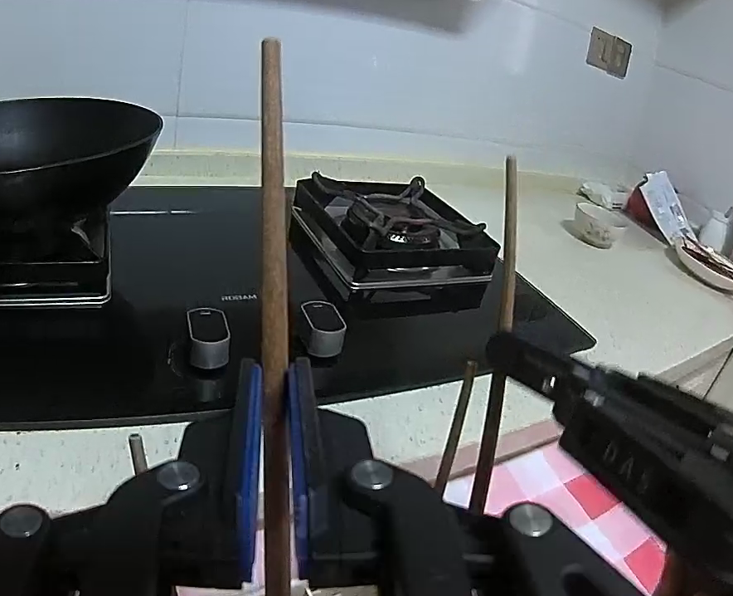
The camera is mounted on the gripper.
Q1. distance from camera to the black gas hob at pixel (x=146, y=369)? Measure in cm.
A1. It's roughly 38.5 centimeters from the lens.

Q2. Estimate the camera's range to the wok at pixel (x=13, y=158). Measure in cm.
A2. Looks like 47.8 centimeters.

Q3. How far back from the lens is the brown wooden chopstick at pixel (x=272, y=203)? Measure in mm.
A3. About 133 millimeters from the camera.

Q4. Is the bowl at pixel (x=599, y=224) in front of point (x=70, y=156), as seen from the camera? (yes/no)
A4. no

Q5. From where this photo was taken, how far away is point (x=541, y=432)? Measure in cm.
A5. It's 47.1 centimeters away.

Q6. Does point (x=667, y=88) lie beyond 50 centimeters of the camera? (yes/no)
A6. yes

